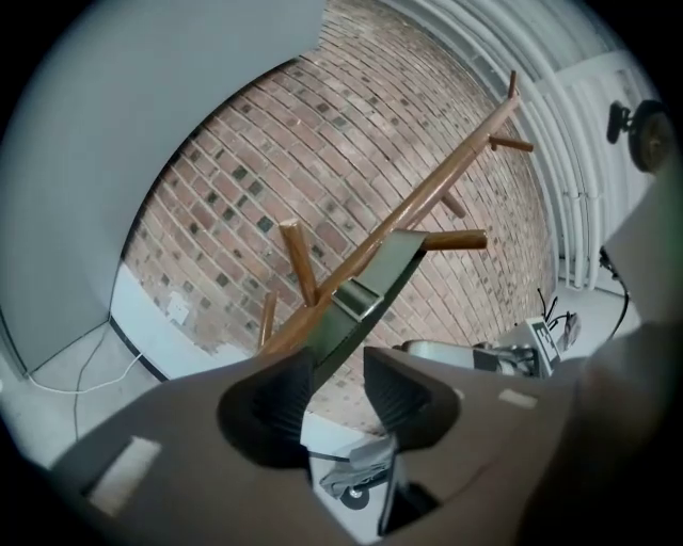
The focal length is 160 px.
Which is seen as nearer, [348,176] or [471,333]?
[348,176]

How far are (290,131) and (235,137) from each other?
0.607 ft

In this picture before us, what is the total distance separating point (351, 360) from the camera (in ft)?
1.968

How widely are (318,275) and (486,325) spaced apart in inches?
38.88

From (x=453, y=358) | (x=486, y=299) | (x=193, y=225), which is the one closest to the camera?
(x=453, y=358)

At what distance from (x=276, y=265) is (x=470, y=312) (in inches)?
35.35

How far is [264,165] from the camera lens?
41.4 centimetres

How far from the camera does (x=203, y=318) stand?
0.470 metres

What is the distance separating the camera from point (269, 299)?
237 millimetres

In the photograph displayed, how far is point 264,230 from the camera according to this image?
456 mm

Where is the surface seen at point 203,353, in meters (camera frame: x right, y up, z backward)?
(-0.548, -0.331, -0.492)

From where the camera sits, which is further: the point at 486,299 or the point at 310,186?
the point at 486,299

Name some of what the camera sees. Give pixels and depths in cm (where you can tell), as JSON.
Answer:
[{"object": "grey strap", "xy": [372, 282]}, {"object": "peg", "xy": [453, 240], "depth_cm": 11.9}]

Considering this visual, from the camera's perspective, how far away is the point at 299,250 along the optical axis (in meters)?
0.128

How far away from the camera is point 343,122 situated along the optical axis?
41.9 centimetres

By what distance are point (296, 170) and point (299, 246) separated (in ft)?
1.425

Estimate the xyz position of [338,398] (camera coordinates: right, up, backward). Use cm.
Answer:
(-0.2, -59.5, -64.0)

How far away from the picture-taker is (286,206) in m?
0.452
